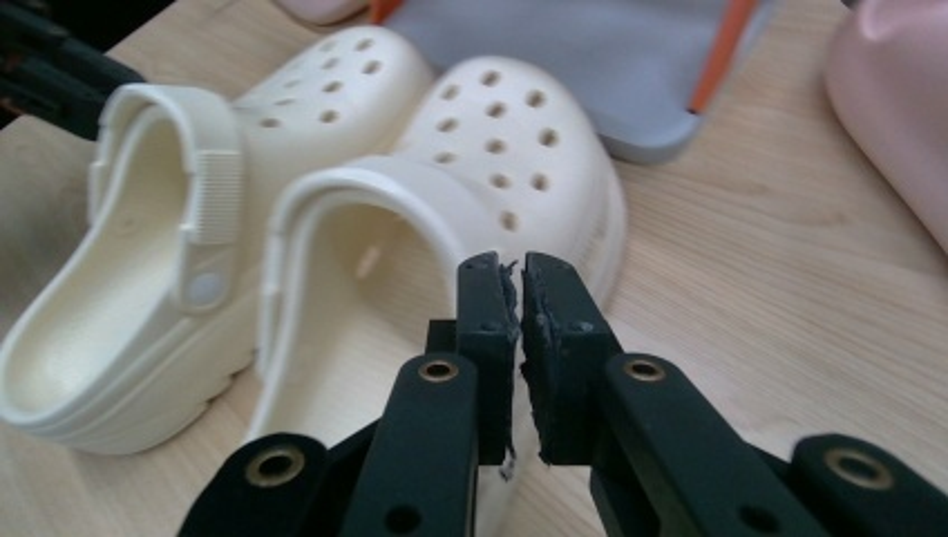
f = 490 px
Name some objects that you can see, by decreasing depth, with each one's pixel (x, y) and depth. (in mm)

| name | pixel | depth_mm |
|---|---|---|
| gray plastic tray | [633, 68] | 276 |
| pink shoe | [886, 74] | 204 |
| white clog shoe | [153, 316] | 199 |

